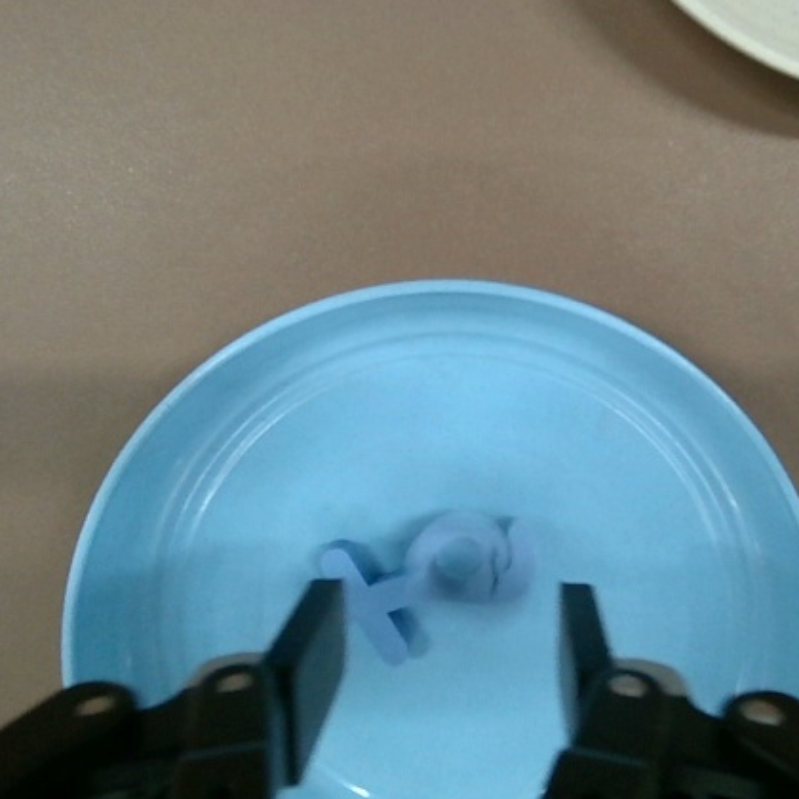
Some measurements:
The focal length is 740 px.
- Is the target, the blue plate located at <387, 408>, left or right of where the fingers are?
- Left.
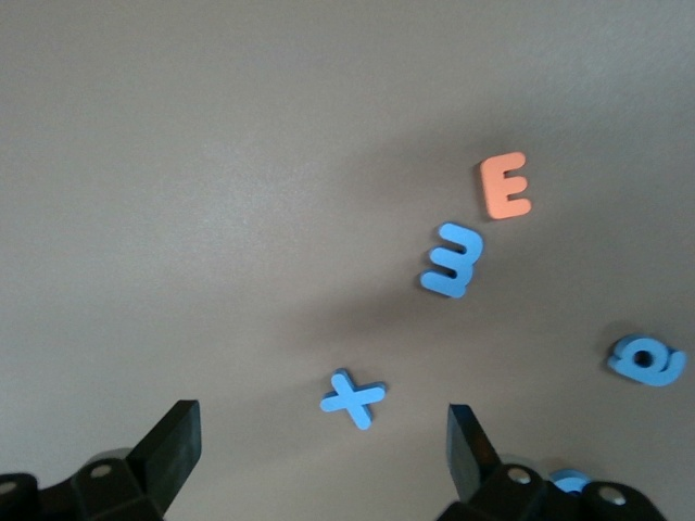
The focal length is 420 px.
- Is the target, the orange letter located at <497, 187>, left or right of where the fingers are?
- Right.
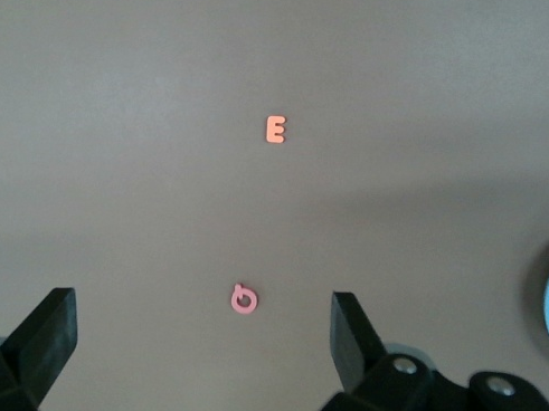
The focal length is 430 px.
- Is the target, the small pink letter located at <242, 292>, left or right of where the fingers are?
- Right.
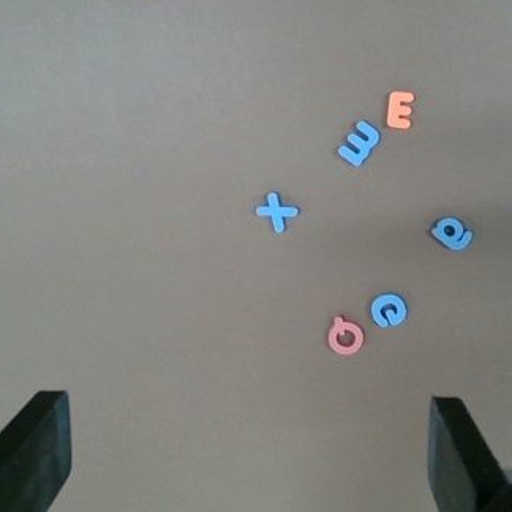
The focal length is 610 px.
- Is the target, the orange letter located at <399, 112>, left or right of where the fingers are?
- Right.
